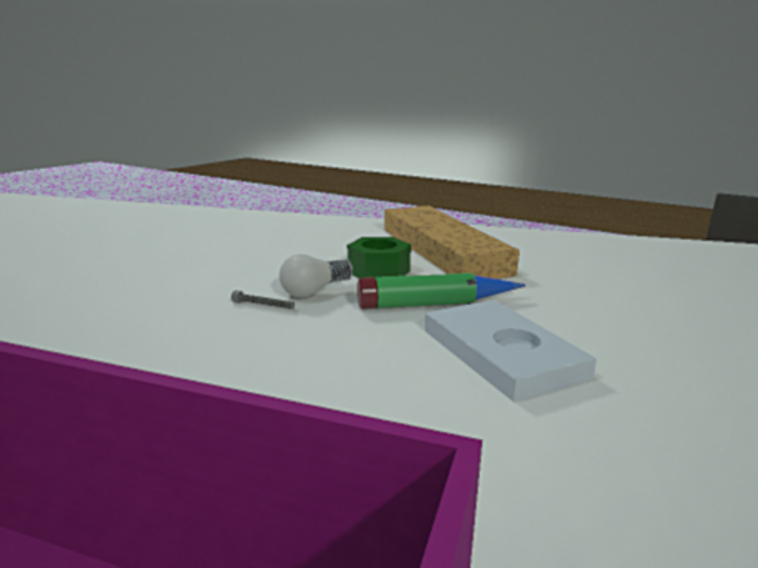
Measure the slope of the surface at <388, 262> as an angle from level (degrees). 90°.
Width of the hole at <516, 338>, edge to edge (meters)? 0.019 metres.
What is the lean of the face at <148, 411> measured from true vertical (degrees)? 0°.
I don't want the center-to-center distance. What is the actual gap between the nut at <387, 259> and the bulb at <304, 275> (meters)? 0.012 metres.
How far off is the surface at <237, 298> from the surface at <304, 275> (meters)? 0.035 metres.
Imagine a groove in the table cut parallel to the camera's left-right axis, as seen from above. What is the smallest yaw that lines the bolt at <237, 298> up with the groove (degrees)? 20°.
